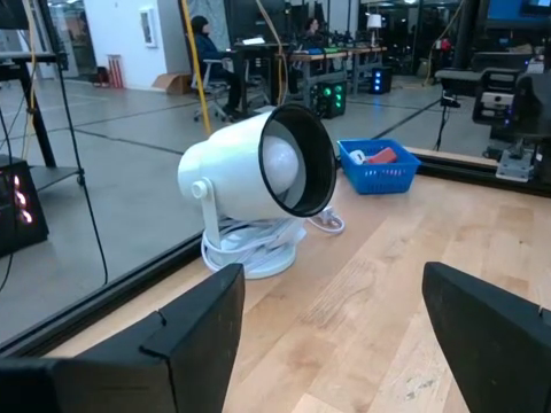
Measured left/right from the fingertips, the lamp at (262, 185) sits 4cm left.
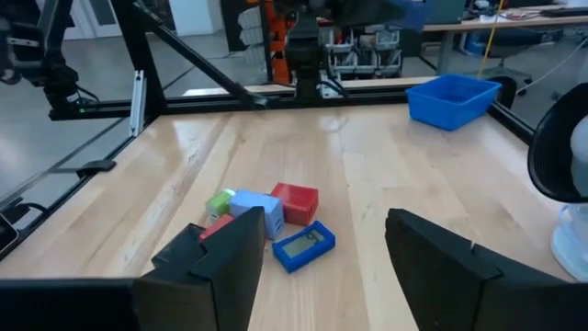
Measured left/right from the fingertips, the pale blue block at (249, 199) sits 6cm left.
